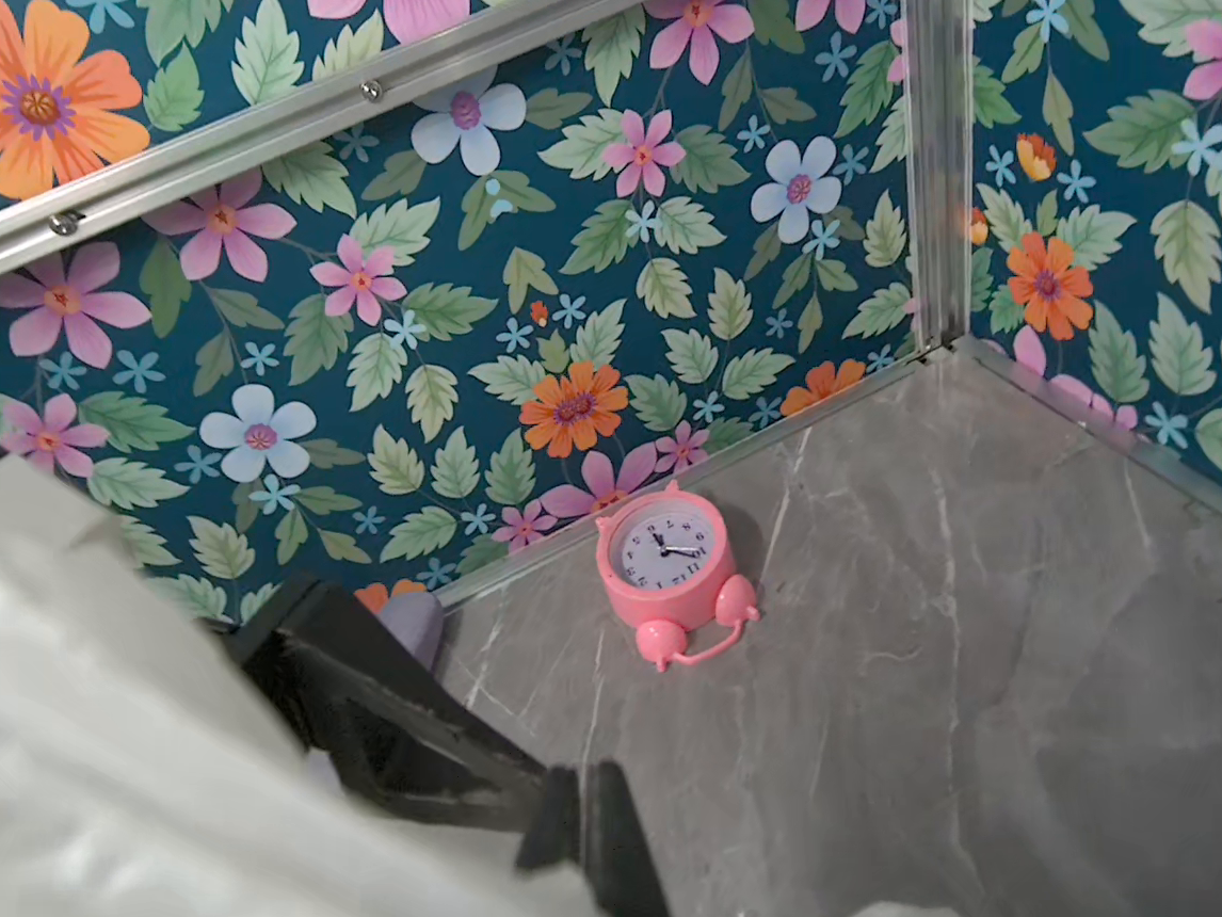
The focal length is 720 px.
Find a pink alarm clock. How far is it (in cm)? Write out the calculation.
Pixel: (669, 566)
Edges: (612, 605), (731, 552)
Size in the image = √((731 - 612)² + (605 - 552)²) = 130 px
Actual size ≈ 9.7 cm
Distance from the camera = focal length · actual size / size in the image = 720 · 9.7 / 130 = 53.7 cm
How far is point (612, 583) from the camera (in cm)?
55.2
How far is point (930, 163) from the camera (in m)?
0.637
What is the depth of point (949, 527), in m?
0.550
